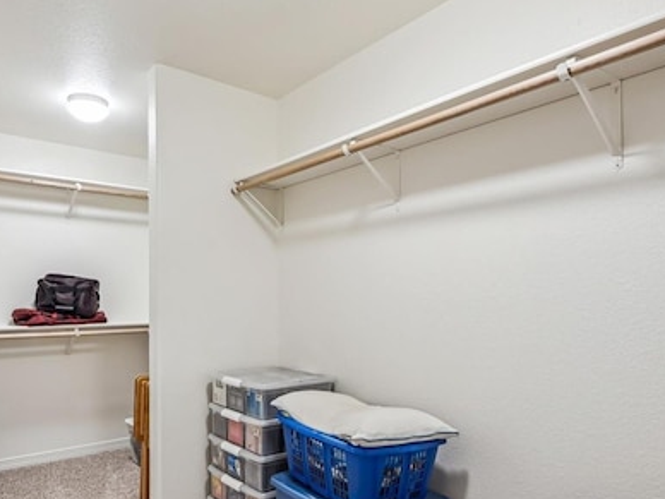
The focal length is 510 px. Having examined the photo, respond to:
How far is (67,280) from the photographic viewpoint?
3471mm

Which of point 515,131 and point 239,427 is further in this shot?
point 239,427

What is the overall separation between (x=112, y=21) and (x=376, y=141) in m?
1.32

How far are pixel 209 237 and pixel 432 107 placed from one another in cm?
141

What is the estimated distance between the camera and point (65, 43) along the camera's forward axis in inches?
94.5

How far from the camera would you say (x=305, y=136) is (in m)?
2.99

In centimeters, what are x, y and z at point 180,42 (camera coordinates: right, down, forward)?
(-76, -102, 250)

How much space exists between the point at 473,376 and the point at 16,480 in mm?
2978

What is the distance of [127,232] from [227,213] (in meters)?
1.56

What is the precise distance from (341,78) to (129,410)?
9.79 ft

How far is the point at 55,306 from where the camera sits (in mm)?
3390

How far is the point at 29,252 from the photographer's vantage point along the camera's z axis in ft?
11.4

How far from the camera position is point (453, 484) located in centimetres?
211

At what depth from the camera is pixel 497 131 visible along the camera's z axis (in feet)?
6.88

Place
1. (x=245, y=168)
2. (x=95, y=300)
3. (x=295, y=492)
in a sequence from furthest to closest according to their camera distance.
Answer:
(x=95, y=300), (x=245, y=168), (x=295, y=492)

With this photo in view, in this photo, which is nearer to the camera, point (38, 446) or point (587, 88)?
point (587, 88)

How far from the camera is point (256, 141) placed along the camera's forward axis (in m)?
3.08

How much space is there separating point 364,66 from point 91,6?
4.28 ft

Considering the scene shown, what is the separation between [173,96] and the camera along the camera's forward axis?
2.73 metres

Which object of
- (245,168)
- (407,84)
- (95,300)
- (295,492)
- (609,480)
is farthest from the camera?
(95,300)

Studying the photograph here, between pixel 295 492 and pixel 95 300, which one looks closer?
pixel 295 492

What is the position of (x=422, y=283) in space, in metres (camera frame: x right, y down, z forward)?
(0.38, 0.15, 2.28)

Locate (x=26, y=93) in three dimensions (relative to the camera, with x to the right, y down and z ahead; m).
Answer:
(-1.83, -0.93, 2.88)
